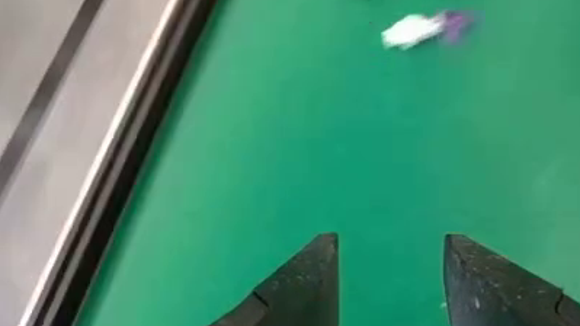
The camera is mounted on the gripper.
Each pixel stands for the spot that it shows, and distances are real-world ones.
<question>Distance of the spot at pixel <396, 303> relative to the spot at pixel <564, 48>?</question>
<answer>8 inches</answer>
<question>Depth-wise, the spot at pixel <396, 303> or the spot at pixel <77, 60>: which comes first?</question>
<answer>the spot at pixel <396, 303></answer>
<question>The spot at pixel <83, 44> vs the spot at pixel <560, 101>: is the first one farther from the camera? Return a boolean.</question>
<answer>true</answer>
